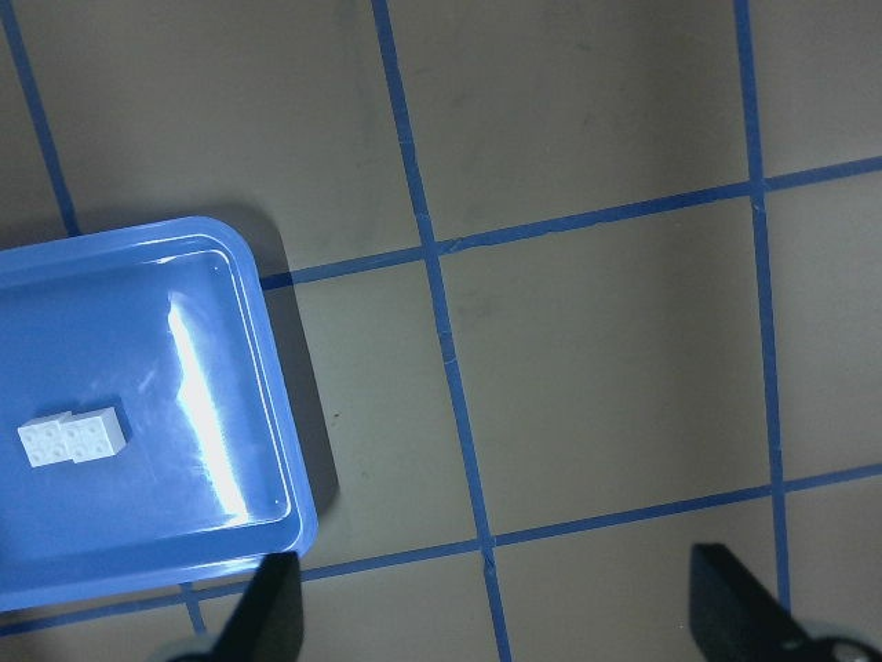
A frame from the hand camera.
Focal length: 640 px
Estimate the distance between the camera and the block at column 42, row 435. Give it in cm. Return JSON.
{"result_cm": 46.7}
Should the end effector go left or right so it's aligned with the block at column 42, row 435? Return JSON.
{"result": "left"}
